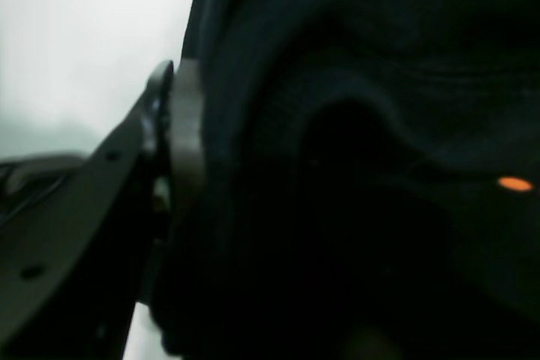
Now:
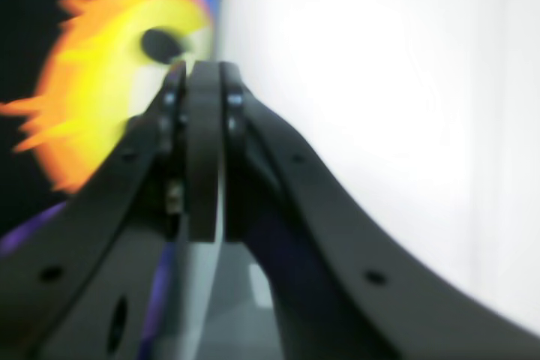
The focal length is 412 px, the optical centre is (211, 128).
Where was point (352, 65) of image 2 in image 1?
out of view
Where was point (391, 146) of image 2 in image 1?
out of view
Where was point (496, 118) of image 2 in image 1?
out of view
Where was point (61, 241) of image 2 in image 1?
on the gripper
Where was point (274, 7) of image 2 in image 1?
out of view
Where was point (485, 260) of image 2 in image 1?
out of view
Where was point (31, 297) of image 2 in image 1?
on the gripper
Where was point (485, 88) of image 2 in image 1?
out of view
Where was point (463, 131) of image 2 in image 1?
out of view
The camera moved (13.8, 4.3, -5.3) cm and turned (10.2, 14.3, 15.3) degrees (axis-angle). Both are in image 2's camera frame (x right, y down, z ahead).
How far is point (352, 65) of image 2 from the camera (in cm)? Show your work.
In image 1: out of view, so can't triangulate
Estimated depth ≈ 18.4 cm
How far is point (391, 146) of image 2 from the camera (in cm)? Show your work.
In image 1: out of view, so can't triangulate
Estimated depth ≈ 17.7 cm
